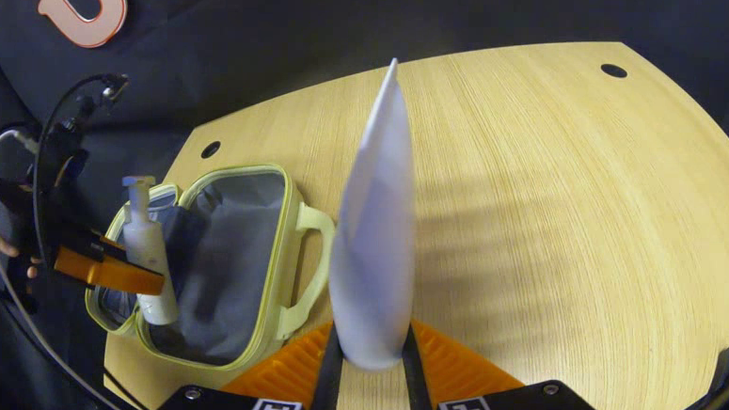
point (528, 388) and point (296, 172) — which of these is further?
point (296, 172)

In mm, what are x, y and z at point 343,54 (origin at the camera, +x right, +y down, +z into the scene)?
(-39, -323, 504)

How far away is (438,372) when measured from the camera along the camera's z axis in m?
0.094

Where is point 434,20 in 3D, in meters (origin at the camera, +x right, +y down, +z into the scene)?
(0.123, -0.366, 0.427)

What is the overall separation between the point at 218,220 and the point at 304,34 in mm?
394

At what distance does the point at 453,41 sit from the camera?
472 mm

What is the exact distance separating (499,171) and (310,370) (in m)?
0.339

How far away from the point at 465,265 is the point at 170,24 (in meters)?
0.645

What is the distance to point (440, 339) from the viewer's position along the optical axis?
12.0 centimetres

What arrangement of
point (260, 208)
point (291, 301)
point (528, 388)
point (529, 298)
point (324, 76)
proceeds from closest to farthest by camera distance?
point (528, 388), point (529, 298), point (291, 301), point (260, 208), point (324, 76)

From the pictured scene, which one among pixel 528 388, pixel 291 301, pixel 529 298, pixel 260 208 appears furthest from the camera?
pixel 260 208

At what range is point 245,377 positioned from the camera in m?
0.088

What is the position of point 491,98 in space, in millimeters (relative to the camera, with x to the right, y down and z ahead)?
(205, -193, 428)

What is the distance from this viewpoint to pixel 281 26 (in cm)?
42.9

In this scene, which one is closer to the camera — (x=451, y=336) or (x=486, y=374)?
(x=486, y=374)

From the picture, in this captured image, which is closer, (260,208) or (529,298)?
(529,298)

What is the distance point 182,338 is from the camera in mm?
319

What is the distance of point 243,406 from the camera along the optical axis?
0.065 m

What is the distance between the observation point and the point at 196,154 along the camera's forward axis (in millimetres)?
630

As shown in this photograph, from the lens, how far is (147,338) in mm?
273

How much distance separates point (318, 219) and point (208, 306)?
0.212 m

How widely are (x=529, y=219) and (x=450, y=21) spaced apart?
408 millimetres

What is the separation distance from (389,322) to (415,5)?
52.4 centimetres
